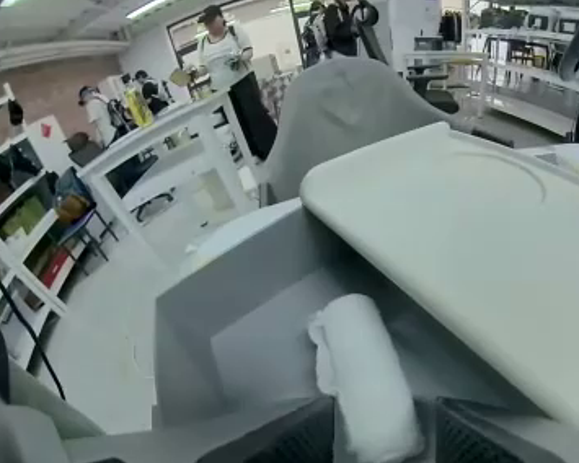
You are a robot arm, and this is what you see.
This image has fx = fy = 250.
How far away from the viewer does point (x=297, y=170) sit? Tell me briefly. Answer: Somewhere near 23.0 inches.
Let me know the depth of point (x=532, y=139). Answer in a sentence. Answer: It's roughly 62.1 inches from the lens.
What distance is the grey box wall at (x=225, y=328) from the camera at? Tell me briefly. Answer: Somewhere near 7.5 inches.
